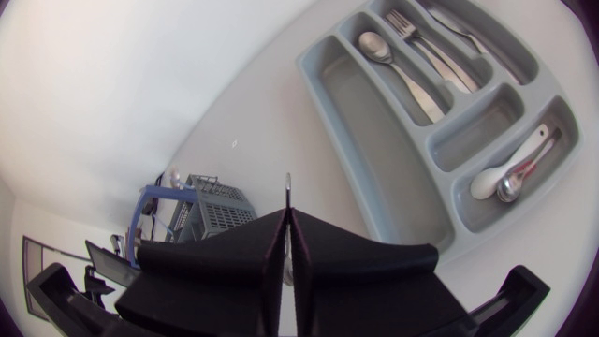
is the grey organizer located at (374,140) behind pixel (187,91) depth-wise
No
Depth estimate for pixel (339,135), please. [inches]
Depth: 10.2 in.
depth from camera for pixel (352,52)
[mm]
About 258 mm from the camera.
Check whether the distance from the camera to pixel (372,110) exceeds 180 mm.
Yes
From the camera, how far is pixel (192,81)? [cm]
64.1 cm from the camera.
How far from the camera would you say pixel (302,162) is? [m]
It's 0.344 m away.
